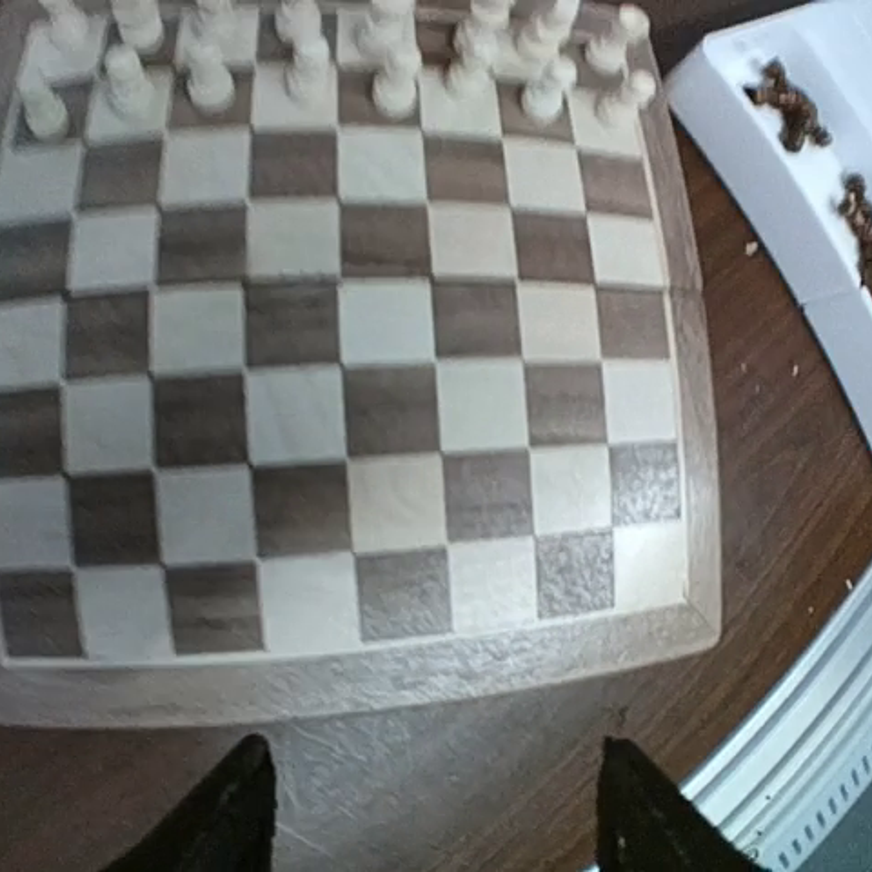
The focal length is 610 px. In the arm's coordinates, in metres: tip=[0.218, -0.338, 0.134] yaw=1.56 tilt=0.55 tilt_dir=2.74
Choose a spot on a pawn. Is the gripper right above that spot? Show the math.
Pawn: at (393, 86)
Going straight down, the gripper lands at: (369, 640)
Gap right in the image ≈ 0.003 m
Gap up in the image ≈ 0.196 m
Image right, in the arm's axes = (cos(yaw), sin(yaw)) = (cos(1.56), sin(1.56)) = (0.011, 1.000)
Image up, in the arm's axes = (-sin(yaw), cos(yaw)) = (-1.000, 0.011)
Move = gap right × image right + gap up × image up = 0.003 × (0.011, 1.000) + 0.196 × (-1.000, 0.011) = (-0.196, 0.005) m
Goal = tip + move = (0.218, -0.338) + (-0.196, 0.005) = (0.022, -0.333) m
Length of the move = √((-0.196)² + 0.005²) = 0.196 m
Lined up (within 0.02 m)? 0.196 ≥ 0.02, so no
